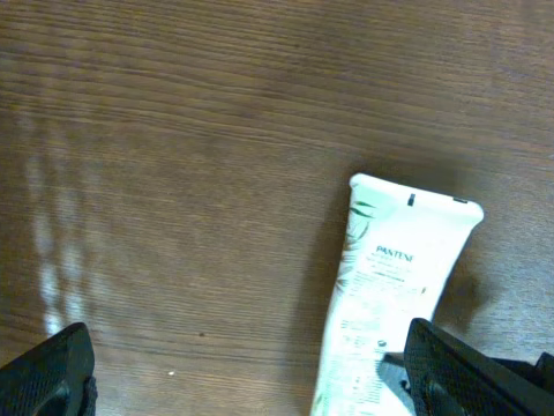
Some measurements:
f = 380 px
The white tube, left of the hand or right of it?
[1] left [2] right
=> 2
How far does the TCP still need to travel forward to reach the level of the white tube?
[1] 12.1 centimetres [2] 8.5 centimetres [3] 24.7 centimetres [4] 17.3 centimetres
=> 1
